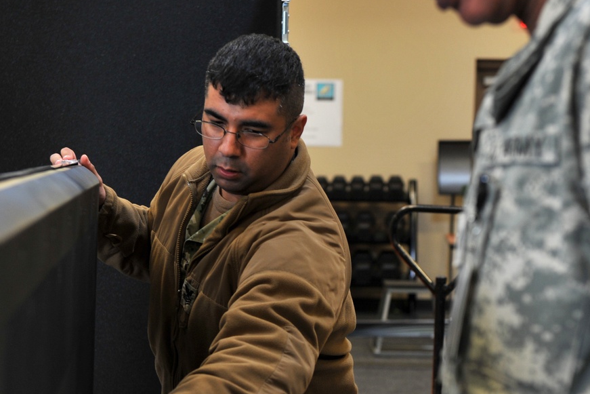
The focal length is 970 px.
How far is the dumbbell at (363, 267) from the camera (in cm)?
883.6
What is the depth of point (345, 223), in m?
8.969
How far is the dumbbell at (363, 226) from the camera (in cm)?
889.8
